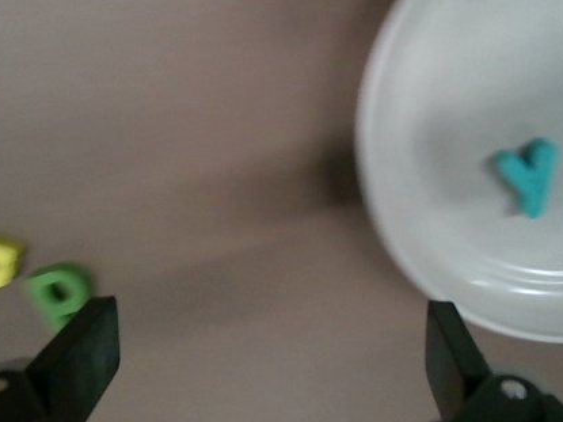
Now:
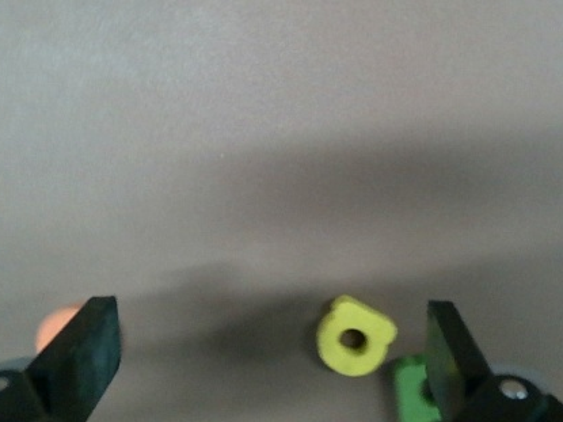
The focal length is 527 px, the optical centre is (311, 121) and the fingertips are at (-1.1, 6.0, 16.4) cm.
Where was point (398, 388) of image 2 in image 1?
[25, 294]
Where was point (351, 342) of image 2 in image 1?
out of view
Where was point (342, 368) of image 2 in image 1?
out of view
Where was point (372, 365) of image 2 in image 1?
[2, 281]
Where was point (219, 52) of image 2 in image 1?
out of view
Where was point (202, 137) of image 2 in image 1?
out of view
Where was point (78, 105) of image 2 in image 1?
out of view
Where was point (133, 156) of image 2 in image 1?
out of view
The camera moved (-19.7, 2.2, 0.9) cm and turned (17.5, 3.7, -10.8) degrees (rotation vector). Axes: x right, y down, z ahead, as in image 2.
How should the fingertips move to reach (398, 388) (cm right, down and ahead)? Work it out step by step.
Same point in image 1: (25, 294)
Lens distortion: small
Corrected for the turn = (25, 294) rotated by (-17.5, -3.7, 10.8) degrees = (-120, 434)
Shift in x = -120 - 398 = -518 px
Pixels from centre = -120 - 311 = -431 px
Depth = (focal length × move right - pixels from centre × move ahead) / shift = (527 × (-19.7) - (-431) × 0.9) / (-518) = (-10381.9 - (-387.9)) / (-518) = -9994 / (-518) = 19.3 cm
Right of the camera = (x - centre x) × depth / focal length = (398 - 311) × 19.3 / 527 = 3.2 cm
Down from the camera = (y - centre y) × depth / focal length = (388 - 121) × 19.3 / 527 = 9.8 cm
Offset = (right, down, depth) - fingertips = (3.2, 9.8, 19.3) - (-1.1, 6.0, 16.4) = (4.3, 3.8, 2.9) cm
Would closing now pinch that exact spot? no
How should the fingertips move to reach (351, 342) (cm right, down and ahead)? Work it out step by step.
Same point in image 1: out of view, so can't triangulate
Depth by eye ≈ 19.6 cm
Right of the camera = (x - centre x) × depth / focal length = (351 - 311) × 19.6 / 527 = 1.5 cm
Down from the camera = (y - centre y) × depth / focal length = (342 - 121) × 19.6 / 527 = 8.2 cm
Offset = (right, down, depth) - fingertips = (1.5, 8.2, 19.6) - (-1.1, 6.0, 16.4) = (2.6, 2.2, 3.2) cm
Would closing now pinch that exact spot? no
